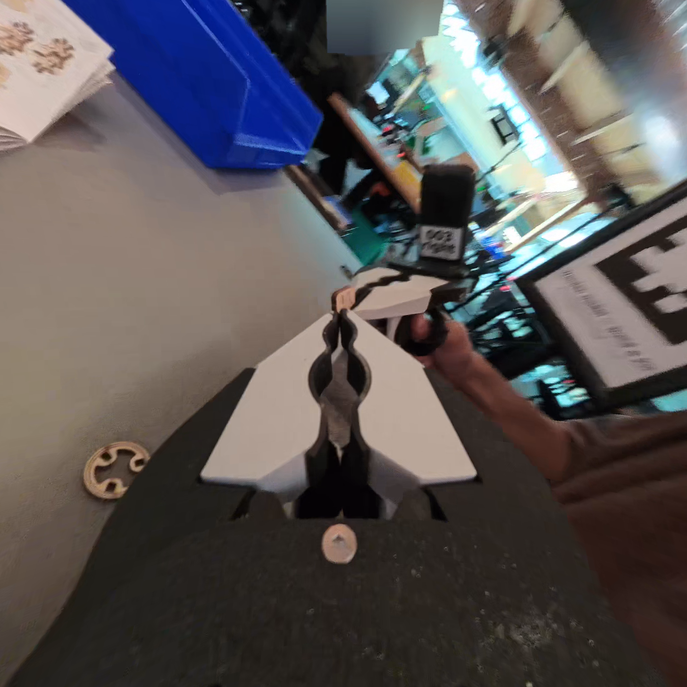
Input: Give the depth of the surface at column 189, row 439 relative to the camera. Measure in cm. Answer in a sentence.
Output: The distance from the camera to the surface at column 189, row 439 comes out to 7.2 centimeters.
Input: Compared with the surface at column 277, row 235, is the surface at column 30, row 156 farther from the camera?
Output: no
Input: What distance is the surface at column 284, row 179 from the camera at? Measure in cm. Answer in a sentence.
Output: As far as I can tell, the surface at column 284, row 179 is 48.2 centimeters from the camera.
Input: Checking: how far is the surface at column 249, row 568 from the surface at column 531, row 320? Measure in cm. Answer in a sentence.
Output: The segment joining the surface at column 249, row 568 and the surface at column 531, row 320 has a length of 289.8 centimeters.
